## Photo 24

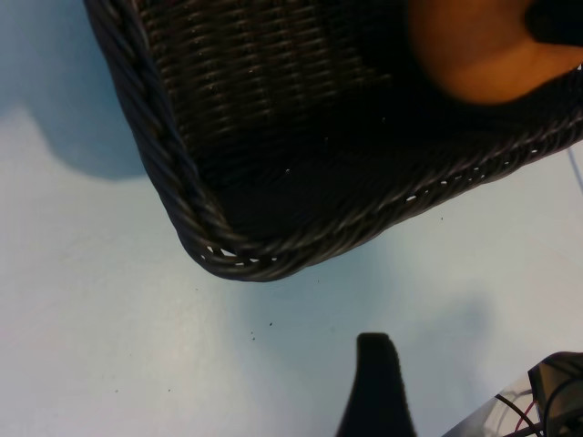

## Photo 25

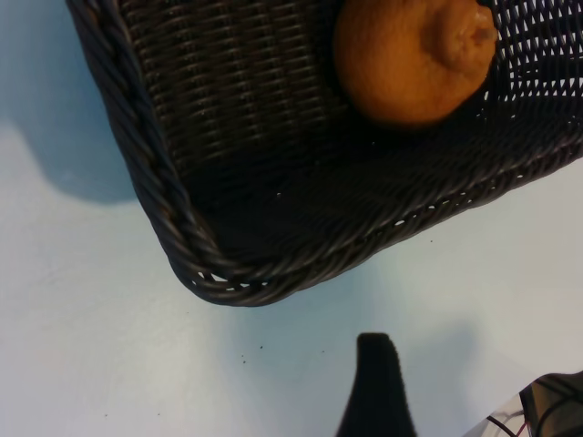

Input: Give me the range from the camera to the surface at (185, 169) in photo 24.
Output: 15 centimeters
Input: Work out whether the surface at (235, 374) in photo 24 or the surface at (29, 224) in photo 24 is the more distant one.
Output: the surface at (235, 374) in photo 24
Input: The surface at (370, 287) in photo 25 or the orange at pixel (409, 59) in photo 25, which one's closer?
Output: the orange at pixel (409, 59) in photo 25
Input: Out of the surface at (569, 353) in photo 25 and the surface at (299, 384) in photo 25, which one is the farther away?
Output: the surface at (569, 353) in photo 25
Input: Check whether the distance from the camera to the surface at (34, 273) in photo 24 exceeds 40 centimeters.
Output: nope
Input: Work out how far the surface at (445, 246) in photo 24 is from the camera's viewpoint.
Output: 29 centimeters
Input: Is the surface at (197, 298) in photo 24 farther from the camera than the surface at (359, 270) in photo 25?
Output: nope
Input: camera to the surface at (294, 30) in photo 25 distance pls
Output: 23 centimeters
